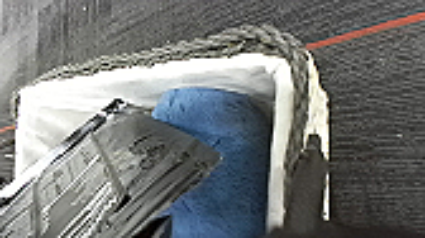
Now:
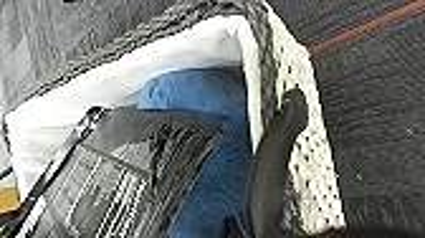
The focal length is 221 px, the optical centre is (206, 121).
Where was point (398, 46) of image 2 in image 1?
[397, 110]
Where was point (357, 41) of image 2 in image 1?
[363, 97]
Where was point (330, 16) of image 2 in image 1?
[342, 69]
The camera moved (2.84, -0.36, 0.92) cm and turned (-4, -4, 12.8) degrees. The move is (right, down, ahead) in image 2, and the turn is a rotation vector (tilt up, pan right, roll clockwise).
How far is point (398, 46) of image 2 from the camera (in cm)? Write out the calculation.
Same point in image 1: (397, 110)
Lens distortion: small
Without the rotation = (397, 110) rotated by (4, 4, -12.8) degrees = (419, 46)
Disparity in x = 419 - 398 = 21 px
Pixels from centre = 419 - 206 = 213 px
Depth = (focal length · move right - pixels from centre · move ahead) / disparity = (221 · 2.84 - 213 · 0.92) / 21 = (627.64 - 195.96) / 21 = 431.68 / 21 = 20.6 cm
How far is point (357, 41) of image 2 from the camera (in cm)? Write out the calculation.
Same point in image 1: (363, 97)
Lens distortion: small
Without the rotation = (363, 97) rotated by (4, 4, -12.8) degrees = (378, 41)
Disparity in x = 378 - 357 = 21 px
Pixels from centre = 378 - 206 = 172 px
Depth = (focal length · move right - pixels from centre · move ahead) / disparity = (221 · 2.84 - 172 · 0.92) / 21 = (627.64 - 158.24) / 21 = 469.4 / 21 = 22.4 cm
